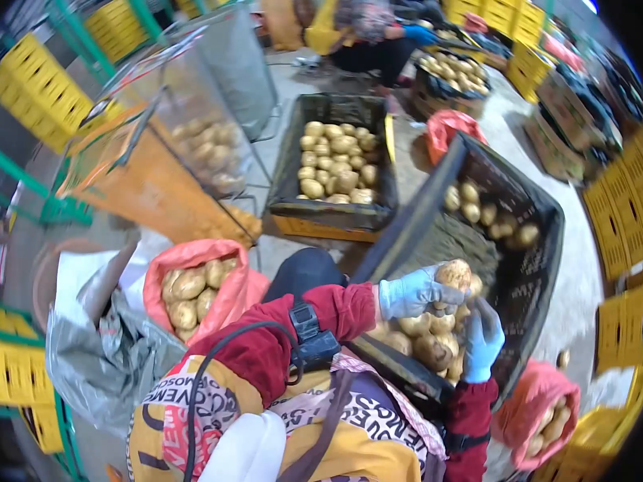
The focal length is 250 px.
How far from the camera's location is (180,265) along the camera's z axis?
570 mm

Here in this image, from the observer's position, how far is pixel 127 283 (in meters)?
0.628

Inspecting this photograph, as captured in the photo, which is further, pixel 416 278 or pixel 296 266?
pixel 296 266

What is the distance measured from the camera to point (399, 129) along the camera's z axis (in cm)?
110.5

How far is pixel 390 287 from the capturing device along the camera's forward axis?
34.7cm

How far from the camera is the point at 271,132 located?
3.918ft

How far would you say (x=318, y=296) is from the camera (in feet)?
1.154

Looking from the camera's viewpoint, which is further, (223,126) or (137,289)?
(223,126)

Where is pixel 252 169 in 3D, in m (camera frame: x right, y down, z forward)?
(-0.305, -0.323, 1.046)

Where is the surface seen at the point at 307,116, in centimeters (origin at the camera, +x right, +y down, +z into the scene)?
(-5.2, -54.8, 98.3)

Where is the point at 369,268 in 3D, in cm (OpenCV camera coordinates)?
(9.2, 5.2, 46.6)

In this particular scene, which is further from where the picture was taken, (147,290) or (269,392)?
(147,290)

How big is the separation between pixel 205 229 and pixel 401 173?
86.9cm

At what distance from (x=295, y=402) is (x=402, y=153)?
1101 mm

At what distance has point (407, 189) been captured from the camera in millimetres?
986

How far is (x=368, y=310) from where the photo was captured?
33.9 centimetres

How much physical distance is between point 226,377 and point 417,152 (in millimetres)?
1139

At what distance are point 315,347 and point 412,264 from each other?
0.410m

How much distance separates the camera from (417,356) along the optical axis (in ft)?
1.479

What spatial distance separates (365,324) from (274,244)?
2.191ft

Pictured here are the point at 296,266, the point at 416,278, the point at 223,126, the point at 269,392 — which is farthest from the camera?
the point at 223,126

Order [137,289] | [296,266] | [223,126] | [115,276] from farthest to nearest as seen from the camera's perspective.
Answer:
1. [223,126]
2. [137,289]
3. [115,276]
4. [296,266]

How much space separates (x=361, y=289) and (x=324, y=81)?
4.629 feet
